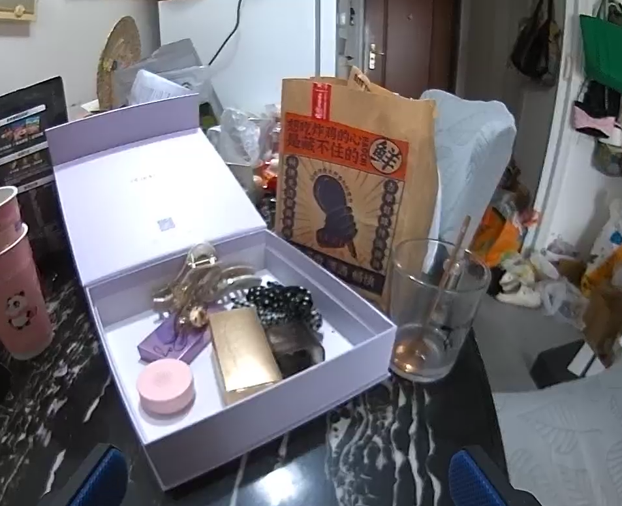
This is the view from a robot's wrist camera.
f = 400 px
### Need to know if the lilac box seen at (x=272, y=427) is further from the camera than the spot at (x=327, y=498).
Yes

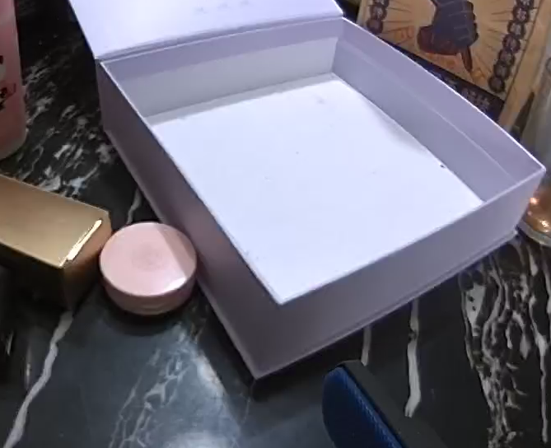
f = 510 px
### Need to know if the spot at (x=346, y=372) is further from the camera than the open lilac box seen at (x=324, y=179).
No

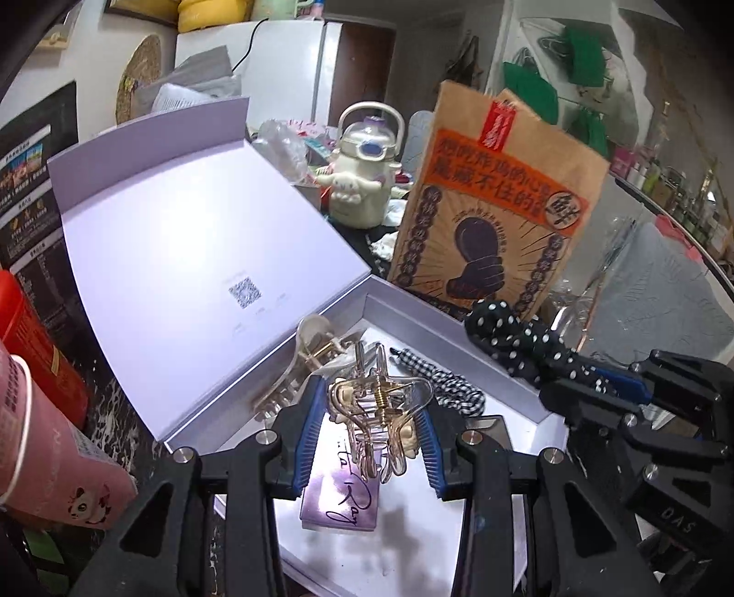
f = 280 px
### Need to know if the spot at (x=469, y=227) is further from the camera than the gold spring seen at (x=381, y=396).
Yes

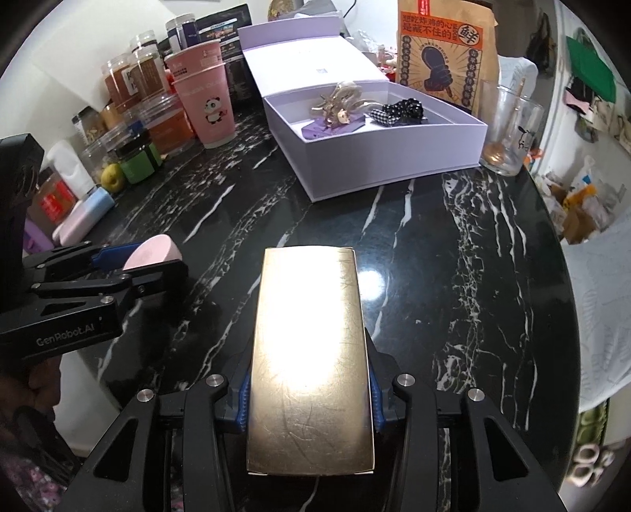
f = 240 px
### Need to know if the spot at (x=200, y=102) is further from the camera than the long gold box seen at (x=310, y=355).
Yes

